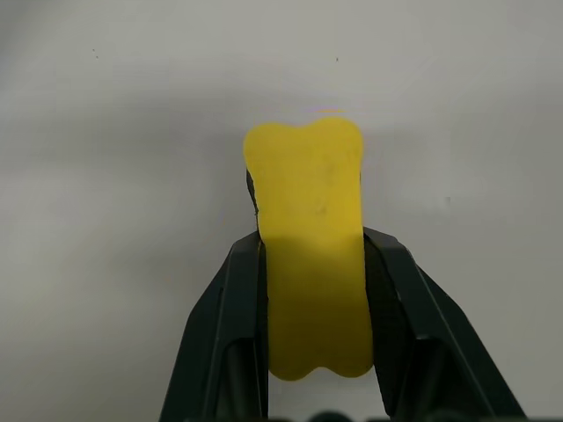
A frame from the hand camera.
1. How far should the jaws open to grab the small yellow eraser block near (303, 169) (m)?
~0.023 m.
2. Compute the real length of the small yellow eraser block near (303, 169). [m]
~0.061 m.
